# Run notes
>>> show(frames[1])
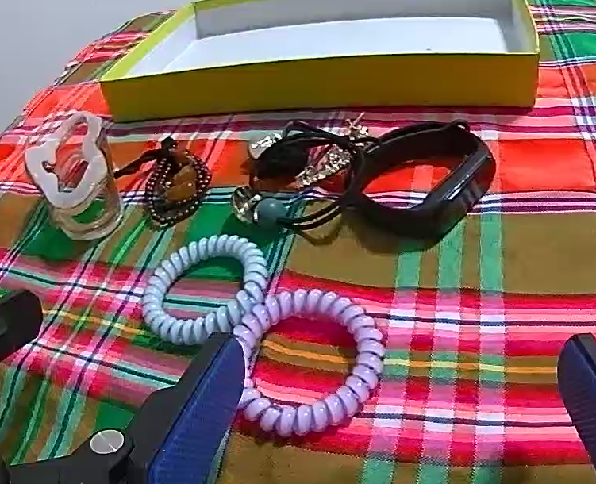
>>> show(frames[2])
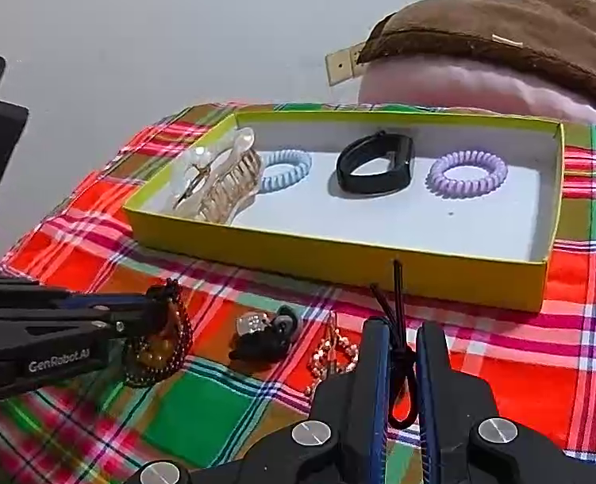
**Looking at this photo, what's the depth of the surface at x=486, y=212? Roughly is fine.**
0.28 m

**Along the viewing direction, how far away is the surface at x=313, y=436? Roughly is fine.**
0.08 m

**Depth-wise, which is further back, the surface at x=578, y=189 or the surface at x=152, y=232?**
The surface at x=152, y=232

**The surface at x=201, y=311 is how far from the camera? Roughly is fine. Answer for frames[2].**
0.28 m

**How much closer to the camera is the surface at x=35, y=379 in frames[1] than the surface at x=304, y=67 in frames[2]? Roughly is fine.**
1.08 m

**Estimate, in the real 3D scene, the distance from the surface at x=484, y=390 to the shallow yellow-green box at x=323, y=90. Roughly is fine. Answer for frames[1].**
0.18 m

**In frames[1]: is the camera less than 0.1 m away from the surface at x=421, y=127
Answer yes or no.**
No

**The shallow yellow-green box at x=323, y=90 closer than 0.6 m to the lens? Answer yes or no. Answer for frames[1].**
Yes

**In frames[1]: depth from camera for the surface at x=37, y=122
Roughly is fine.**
0.36 m

